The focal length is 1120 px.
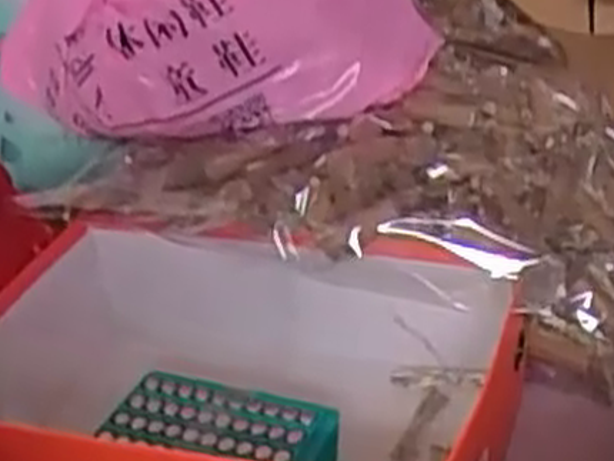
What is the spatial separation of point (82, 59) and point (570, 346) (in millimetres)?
366

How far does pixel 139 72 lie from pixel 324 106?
11.6 centimetres

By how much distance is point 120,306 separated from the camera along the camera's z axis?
81.2 centimetres

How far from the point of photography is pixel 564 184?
73.9 cm

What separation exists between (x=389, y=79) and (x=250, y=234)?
13.5 centimetres

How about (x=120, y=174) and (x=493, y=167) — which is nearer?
(x=493, y=167)

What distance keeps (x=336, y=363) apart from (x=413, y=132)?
0.165 m

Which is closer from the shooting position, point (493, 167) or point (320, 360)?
point (493, 167)

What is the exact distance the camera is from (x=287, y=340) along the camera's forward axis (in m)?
0.772

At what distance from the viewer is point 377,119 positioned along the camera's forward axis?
71.3 centimetres

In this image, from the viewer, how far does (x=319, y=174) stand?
67.5 centimetres

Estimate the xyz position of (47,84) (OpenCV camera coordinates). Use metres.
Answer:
(-0.179, -0.102, 0.797)

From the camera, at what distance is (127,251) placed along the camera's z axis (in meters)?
0.783

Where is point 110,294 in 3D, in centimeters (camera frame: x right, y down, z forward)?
(-13.6, 4.4, 81.0)

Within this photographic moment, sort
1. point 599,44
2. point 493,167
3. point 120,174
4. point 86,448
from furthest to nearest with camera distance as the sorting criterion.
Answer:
1. point 599,44
2. point 120,174
3. point 493,167
4. point 86,448

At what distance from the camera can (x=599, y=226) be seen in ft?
2.509

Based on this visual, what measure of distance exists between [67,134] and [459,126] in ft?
0.954

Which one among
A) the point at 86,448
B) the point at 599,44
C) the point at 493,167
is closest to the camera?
the point at 86,448

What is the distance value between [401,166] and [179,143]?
0.473ft

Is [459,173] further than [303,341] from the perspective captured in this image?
No

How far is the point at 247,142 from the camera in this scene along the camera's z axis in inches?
27.83

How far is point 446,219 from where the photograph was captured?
0.642 metres

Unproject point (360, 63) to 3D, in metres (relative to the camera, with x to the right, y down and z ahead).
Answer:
(0.034, -0.105, 0.703)
